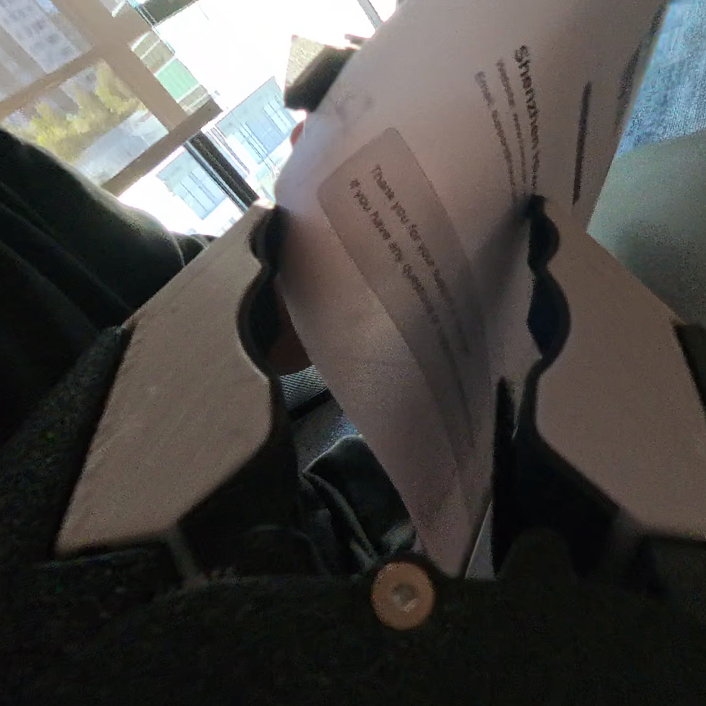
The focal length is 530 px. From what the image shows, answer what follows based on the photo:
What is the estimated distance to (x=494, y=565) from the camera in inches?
9.34

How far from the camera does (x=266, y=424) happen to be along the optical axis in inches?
3.06

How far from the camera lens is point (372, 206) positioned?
4.53 inches

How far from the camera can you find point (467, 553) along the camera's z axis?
0.168 m

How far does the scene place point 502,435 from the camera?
0.554 ft

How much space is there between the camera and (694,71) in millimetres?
1650

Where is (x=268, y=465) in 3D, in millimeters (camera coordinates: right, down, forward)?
(-10, 14, 76)

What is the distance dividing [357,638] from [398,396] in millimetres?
84

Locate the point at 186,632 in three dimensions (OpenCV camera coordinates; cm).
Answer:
(-1.4, 2.4, 5.6)

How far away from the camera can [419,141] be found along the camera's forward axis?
0.109m

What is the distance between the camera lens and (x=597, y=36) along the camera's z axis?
0.105 metres

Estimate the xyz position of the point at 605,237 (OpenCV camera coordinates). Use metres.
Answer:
(0.162, -0.074, 0.316)

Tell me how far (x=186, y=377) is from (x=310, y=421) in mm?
846

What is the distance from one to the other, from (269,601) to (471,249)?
0.089 metres

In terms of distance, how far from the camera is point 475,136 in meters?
0.110
